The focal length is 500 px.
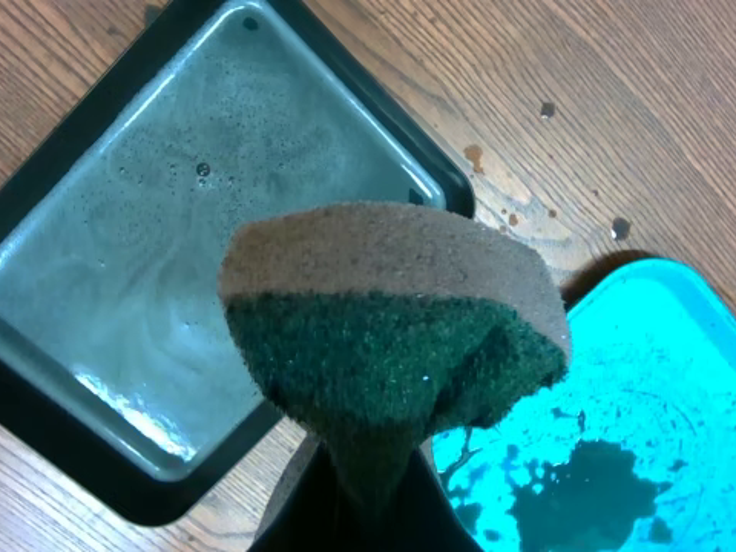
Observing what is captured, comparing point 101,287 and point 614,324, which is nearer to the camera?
point 101,287

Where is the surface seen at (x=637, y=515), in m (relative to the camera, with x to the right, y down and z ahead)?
(0.191, 0.170, 0.351)

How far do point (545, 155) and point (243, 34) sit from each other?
0.189 meters

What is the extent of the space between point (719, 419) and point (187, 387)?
0.359 metres

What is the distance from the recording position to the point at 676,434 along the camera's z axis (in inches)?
13.50

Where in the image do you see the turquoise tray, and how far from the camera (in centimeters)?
(732,400), 34.3 centimeters

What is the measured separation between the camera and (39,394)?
11.40 inches

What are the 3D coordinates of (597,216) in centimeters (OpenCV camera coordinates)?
(14.5, -3.7, 31.6)

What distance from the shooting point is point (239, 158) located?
282 mm

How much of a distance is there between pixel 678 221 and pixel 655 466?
0.559 ft

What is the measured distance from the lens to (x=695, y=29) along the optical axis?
0.990ft

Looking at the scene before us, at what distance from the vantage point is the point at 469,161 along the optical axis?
0.302 m

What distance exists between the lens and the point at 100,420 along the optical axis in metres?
0.300

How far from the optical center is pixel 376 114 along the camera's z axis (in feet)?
0.928

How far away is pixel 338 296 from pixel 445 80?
0.262 meters

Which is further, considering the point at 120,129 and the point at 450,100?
the point at 450,100

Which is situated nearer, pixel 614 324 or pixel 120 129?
pixel 120 129

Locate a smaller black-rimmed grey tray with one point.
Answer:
(180, 200)

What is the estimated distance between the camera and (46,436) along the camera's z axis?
27.6 centimetres
